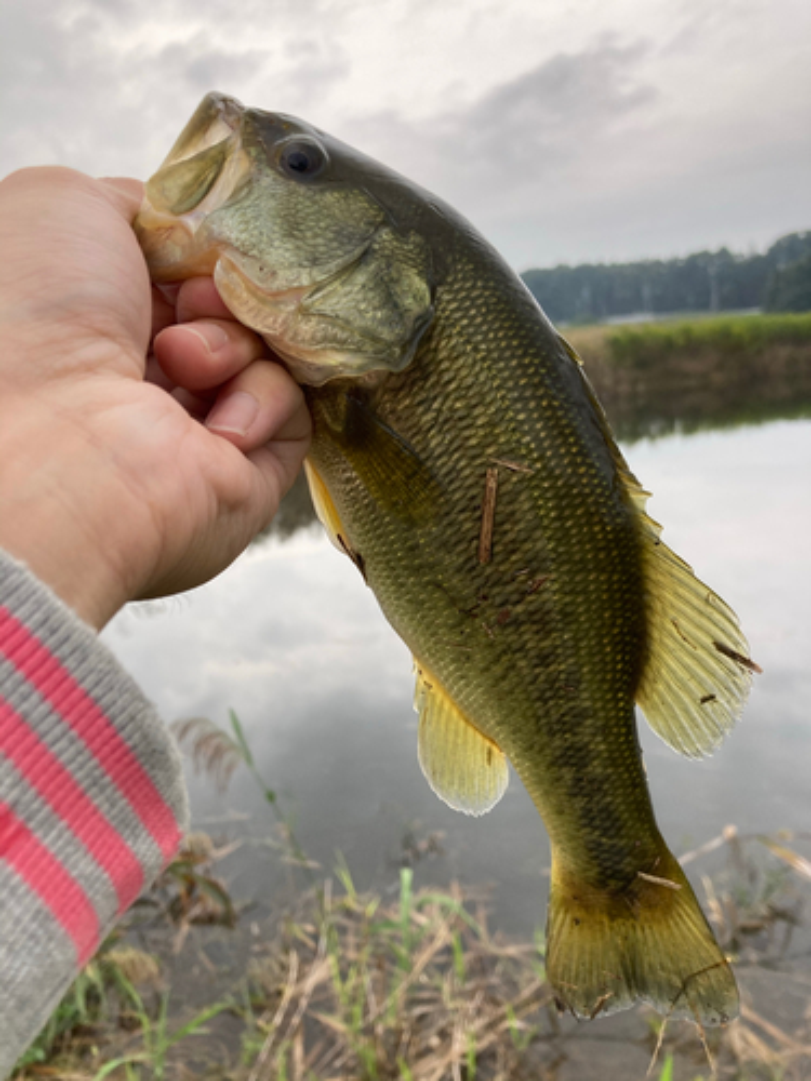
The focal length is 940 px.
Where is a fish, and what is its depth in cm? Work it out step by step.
Pixel: (479, 528)
Endpoints: (219, 94), (732, 1015)
Span in pixels = √((732 − 219)² + (1015 − 94)²) = 1054 px
Actual span ≈ 26.0 cm
Depth = focal length × actual span ÷ span in pixels = 940 × 26.0 ÷ 1054 = 23.2 cm
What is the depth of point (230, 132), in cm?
23.1
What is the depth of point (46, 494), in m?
0.183
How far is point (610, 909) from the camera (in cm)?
24.4
